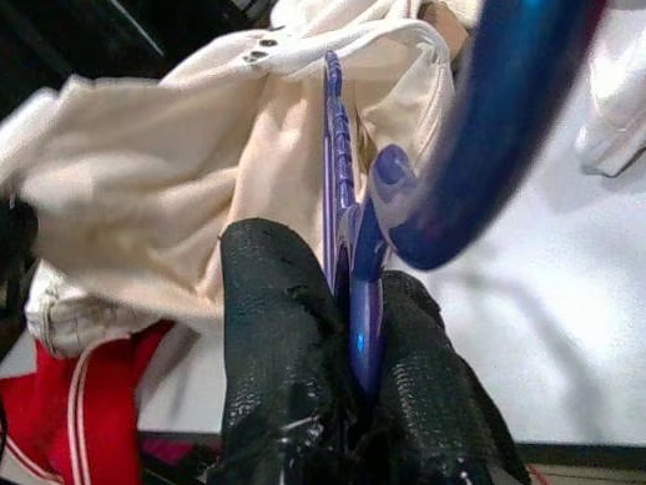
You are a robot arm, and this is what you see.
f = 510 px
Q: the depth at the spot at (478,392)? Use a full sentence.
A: Measured from the camera, the spot at (478,392) is 2.5 inches away.
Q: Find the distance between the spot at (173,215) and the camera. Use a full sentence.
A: The z-distance from the camera to the spot at (173,215) is 9.0 inches.
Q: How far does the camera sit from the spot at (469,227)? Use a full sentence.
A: From the lens, the spot at (469,227) is about 2.4 inches away.
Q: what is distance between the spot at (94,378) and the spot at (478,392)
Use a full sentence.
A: As the crow flies, the spot at (94,378) to the spot at (478,392) is 15.7 inches.
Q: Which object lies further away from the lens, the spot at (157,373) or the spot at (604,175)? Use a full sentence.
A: Between the spot at (157,373) and the spot at (604,175), the object deeper in the scene is the spot at (157,373).
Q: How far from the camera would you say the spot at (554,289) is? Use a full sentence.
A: The estimated depth of the spot at (554,289) from the camera is 8.6 inches.
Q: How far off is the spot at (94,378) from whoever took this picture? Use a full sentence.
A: By my estimate, the spot at (94,378) is 15.4 inches from the camera.
